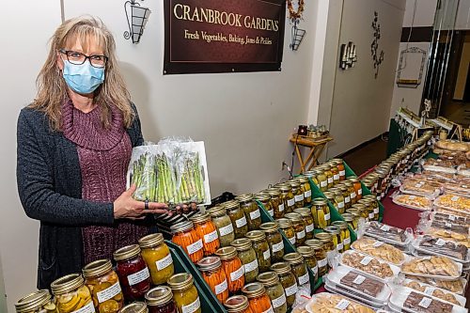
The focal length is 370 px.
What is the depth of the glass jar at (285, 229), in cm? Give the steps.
Edges: (276, 219), (294, 246)
Real size ≈ 12.3 cm
Size in pixels = sqrt((294 - 276)^2 + (246 - 219)^2) = 32 px
Distance from the camera = focal length * real size / size in pixels = 370 * 12.3 / 32 = 142.2 cm
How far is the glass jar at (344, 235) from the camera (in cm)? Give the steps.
Edges: (336, 220), (349, 248)
Real size ≈ 13.3 cm
Size in pixels = sqrt((349 - 336)^2 + (248 - 220)^2) = 31 px
Distance from the camera = focal length * real size / size in pixels = 370 * 13.3 / 31 = 158.7 cm
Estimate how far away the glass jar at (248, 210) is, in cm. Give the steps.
Edges: (242, 194), (257, 229)
Real size ≈ 13.9 cm
Size in pixels = sqrt((257 - 242)^2 + (229 - 194)^2) = 38 px
Distance from the camera = focal length * real size / size in pixels = 370 * 13.9 / 38 = 135.3 cm
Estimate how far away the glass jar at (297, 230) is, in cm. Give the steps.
Edges: (290, 212), (303, 244)
Real size ≈ 13.3 cm
Size in pixels = sqrt((303 - 290)^2 + (244 - 212)^2) = 35 px
Distance from the camera = focal length * real size / size in pixels = 370 * 13.3 / 35 = 140.6 cm
